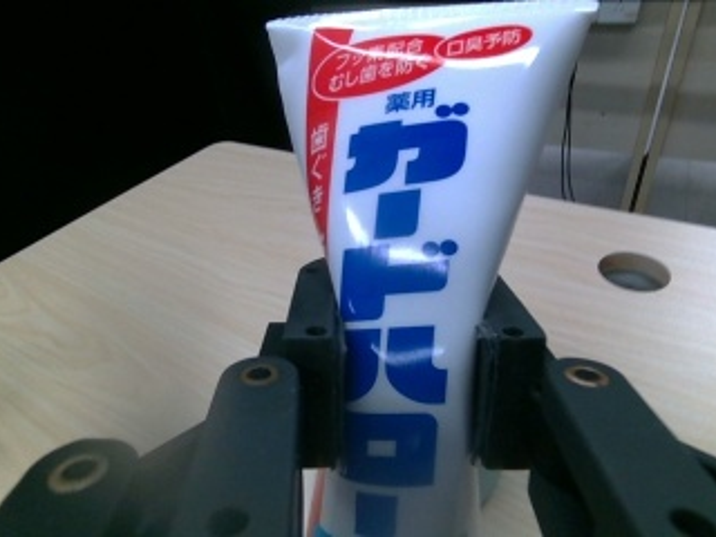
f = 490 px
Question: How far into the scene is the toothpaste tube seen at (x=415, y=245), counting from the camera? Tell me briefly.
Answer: Roughly 3.1in from the viewpoint.

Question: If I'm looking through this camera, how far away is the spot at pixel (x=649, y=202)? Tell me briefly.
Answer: The depth is 56.7in.

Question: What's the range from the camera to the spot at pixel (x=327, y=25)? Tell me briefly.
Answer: Its depth is about 3.1in.

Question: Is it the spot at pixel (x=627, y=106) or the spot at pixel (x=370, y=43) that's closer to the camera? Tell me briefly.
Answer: The spot at pixel (x=370, y=43).

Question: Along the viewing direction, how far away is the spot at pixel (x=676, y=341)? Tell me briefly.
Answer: Estimated at 12.6in.

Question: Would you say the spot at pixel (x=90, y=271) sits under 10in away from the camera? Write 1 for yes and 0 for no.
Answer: 0

